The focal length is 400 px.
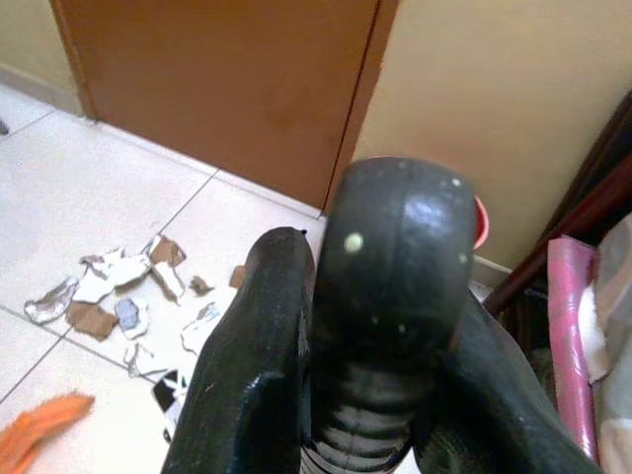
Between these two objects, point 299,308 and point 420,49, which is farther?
point 420,49

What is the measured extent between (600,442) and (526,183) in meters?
0.513

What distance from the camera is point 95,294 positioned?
34.09 inches

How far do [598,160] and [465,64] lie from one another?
29.6 centimetres

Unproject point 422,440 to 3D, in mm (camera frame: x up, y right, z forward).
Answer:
(-35, 17, 66)

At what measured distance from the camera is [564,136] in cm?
77.4

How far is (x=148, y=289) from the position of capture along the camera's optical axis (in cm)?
89.8

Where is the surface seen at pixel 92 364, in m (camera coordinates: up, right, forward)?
(-0.260, -0.437, 0.783)

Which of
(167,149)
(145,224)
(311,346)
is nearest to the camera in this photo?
(311,346)

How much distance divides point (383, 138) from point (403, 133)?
0.047m

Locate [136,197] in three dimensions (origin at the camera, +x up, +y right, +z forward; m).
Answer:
(0.089, -0.478, 1.071)

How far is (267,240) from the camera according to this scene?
89 mm

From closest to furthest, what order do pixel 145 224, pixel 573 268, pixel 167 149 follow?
1. pixel 573 268
2. pixel 145 224
3. pixel 167 149

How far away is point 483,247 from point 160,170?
0.893 meters

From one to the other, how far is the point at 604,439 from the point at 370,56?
0.715 metres

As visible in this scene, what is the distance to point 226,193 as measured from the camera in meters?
1.132

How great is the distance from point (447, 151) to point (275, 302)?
876 mm

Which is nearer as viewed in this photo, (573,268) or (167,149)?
(573,268)

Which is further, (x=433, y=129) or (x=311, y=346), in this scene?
(x=433, y=129)

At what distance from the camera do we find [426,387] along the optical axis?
61 mm

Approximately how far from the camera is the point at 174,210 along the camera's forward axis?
1059 mm

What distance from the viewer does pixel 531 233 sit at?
3.041 ft

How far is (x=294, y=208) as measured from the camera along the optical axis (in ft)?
3.738
